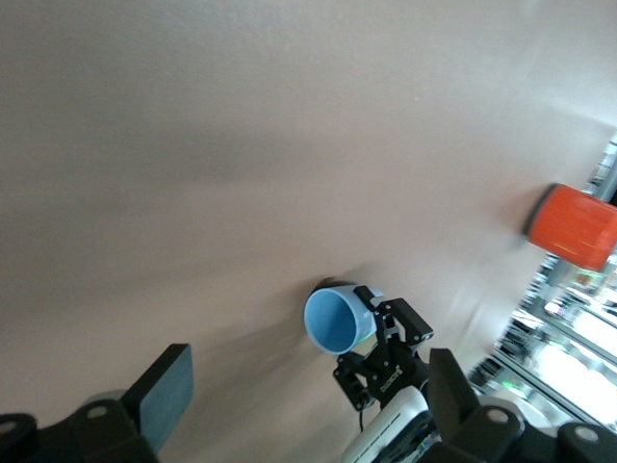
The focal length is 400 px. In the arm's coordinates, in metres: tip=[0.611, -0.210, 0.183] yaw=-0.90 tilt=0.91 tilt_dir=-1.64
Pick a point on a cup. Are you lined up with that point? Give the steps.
Cup: pixel (338, 319)
Going straight down, the gripper lands at: (124, 187)
Error right in the picture ≈ 0.173 m
Error up in the picture ≈ -0.269 m
Picture right, in the arm's axes = (cos(yaw), sin(yaw)) = (cos(-0.90), sin(-0.90)) = (0.622, -0.783)
Picture up, in the arm's axes = (-sin(yaw), cos(yaw)) = (0.783, 0.622)
Move = error right × picture right + error up × picture up = 0.173 × (0.622, -0.783) + (-0.269) × (0.783, 0.622) = (-0.103, -0.303) m
New position = tip + move = (0.611, -0.210) + (-0.103, -0.303) = (0.508, -0.513) m
Length of the move = √((-0.103)² + (-0.303)²) = 0.320 m
Lined up (within 0.02 m)? 0.320 ≥ 0.02, so no
